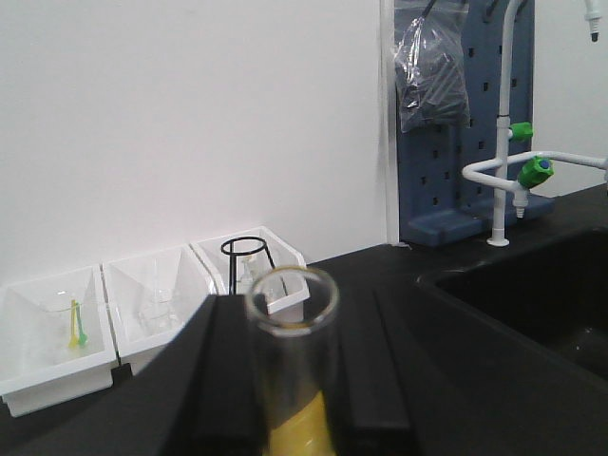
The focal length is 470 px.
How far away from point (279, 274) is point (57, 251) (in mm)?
795

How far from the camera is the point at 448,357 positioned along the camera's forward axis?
0.683 m

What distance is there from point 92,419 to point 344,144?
0.961 metres

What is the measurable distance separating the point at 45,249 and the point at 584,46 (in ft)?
4.488

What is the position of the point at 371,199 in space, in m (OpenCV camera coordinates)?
(0.180, -0.018, 1.074)

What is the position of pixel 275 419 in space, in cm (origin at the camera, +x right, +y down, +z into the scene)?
(-0.3, 4.2, 9.3)

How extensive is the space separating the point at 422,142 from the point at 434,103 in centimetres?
11.9

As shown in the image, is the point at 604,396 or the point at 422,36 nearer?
the point at 604,396

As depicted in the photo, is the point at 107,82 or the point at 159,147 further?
the point at 159,147

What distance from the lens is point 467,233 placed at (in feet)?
3.503

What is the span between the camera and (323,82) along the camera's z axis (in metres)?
0.950

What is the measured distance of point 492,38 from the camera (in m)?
1.071

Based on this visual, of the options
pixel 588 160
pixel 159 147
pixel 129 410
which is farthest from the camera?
pixel 588 160

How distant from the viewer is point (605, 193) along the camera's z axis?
1327 millimetres

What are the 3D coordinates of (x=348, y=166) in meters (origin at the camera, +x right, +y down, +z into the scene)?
(0.120, -0.090, 1.024)

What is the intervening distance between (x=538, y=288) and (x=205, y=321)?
1101mm

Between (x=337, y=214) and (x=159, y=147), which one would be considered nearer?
(x=159, y=147)

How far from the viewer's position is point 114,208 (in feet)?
2.726

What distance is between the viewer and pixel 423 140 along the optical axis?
1.058 meters

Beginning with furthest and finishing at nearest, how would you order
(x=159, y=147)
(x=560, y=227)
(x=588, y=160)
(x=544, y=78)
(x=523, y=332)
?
1. (x=544, y=78)
2. (x=560, y=227)
3. (x=523, y=332)
4. (x=588, y=160)
5. (x=159, y=147)

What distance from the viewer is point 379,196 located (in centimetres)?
108.1

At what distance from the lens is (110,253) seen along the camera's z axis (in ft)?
2.780

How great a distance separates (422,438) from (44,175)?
826mm
